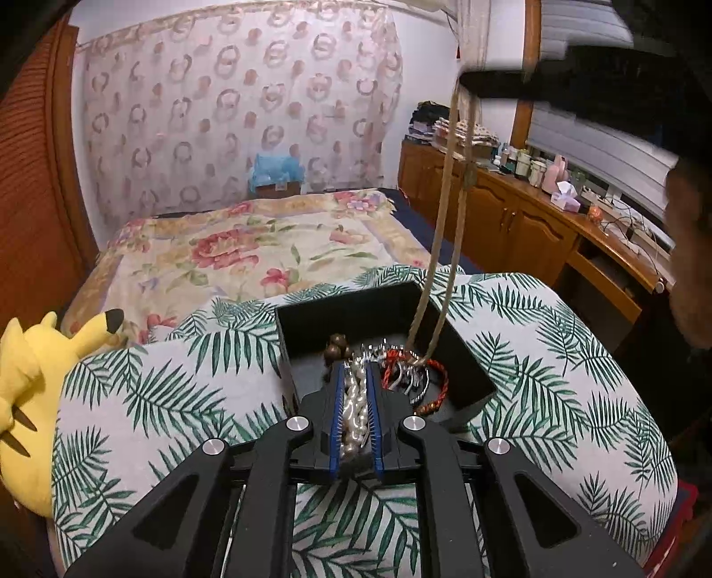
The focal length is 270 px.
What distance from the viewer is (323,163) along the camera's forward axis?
71.31 inches

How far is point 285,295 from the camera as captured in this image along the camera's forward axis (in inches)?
28.62

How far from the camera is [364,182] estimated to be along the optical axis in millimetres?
1951

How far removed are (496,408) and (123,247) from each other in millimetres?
1279

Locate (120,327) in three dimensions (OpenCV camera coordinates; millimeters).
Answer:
(-632, 68, 533)

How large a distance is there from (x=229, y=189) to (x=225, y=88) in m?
0.749

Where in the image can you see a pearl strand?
(353,411)

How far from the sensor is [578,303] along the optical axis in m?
1.090

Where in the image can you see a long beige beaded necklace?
[440,223]

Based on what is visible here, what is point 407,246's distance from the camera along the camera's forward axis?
1003 mm

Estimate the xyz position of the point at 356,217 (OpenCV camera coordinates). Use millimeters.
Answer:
(2, -375, 1167)

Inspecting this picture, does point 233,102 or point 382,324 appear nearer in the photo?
point 382,324

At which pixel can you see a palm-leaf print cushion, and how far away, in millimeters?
[178,395], 196 millimeters

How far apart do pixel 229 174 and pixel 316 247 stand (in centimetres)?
122.0

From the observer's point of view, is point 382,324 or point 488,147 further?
point 488,147

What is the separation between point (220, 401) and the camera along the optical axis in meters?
0.201

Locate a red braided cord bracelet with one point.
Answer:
(438,386)

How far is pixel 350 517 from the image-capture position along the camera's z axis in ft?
0.476

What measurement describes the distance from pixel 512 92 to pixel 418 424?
0.143m

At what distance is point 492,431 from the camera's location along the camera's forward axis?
0.650ft

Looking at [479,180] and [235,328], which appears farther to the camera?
[479,180]
